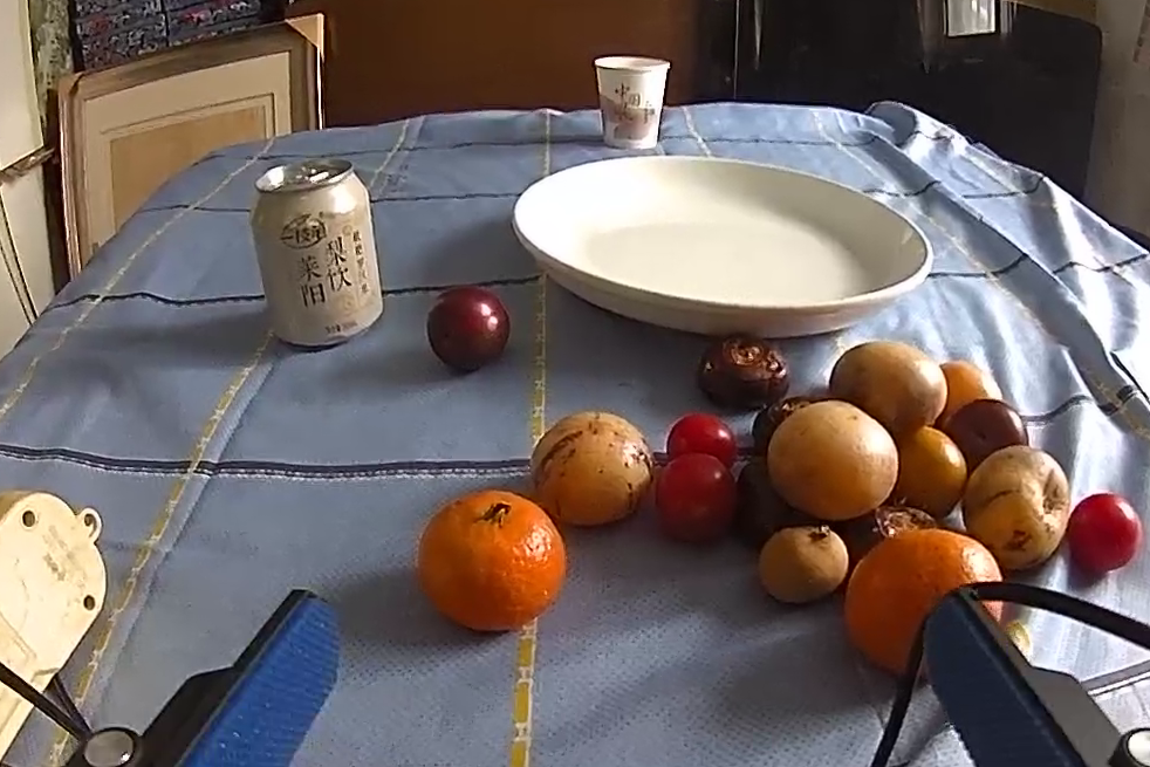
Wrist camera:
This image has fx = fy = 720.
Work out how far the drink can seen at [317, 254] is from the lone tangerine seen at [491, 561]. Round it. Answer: 21 centimeters
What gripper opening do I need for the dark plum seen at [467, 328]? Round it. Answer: 4 centimeters
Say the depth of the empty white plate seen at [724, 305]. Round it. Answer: 33 centimeters
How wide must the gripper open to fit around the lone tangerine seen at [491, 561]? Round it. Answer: 5 centimeters
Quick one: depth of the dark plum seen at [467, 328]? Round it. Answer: 33 centimeters
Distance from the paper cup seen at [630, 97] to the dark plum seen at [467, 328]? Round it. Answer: 41 centimeters
